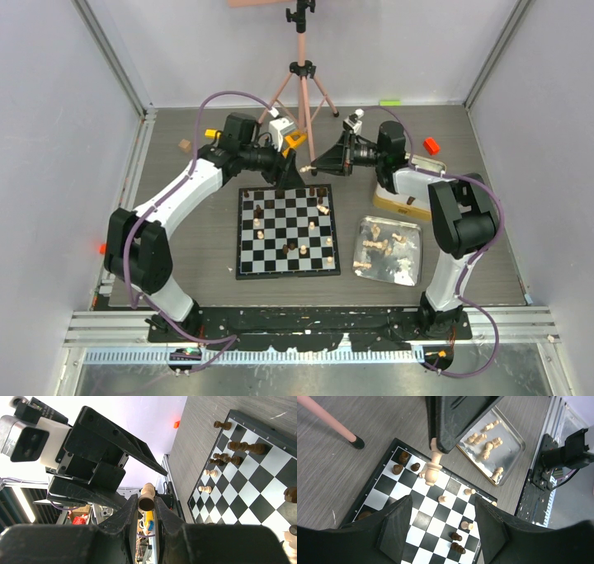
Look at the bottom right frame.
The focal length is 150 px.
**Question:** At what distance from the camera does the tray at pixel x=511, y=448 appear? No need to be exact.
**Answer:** In this image, the depth of the tray at pixel x=511, y=448 is roughly 45 centimetres.

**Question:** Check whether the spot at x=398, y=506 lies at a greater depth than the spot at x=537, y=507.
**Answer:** No.

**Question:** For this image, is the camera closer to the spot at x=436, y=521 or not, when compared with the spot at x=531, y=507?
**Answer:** Yes.

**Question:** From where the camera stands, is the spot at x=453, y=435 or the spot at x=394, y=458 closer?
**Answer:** The nearer to the camera, of the spot at x=453, y=435 and the spot at x=394, y=458, is the spot at x=453, y=435.

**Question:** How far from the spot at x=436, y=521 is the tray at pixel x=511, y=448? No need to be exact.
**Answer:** Straight-line distance, the tray at pixel x=511, y=448 to the spot at x=436, y=521: 31 centimetres.

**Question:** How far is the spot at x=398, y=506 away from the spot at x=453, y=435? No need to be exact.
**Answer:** As the crow flies, the spot at x=398, y=506 to the spot at x=453, y=435 is 7 centimetres.

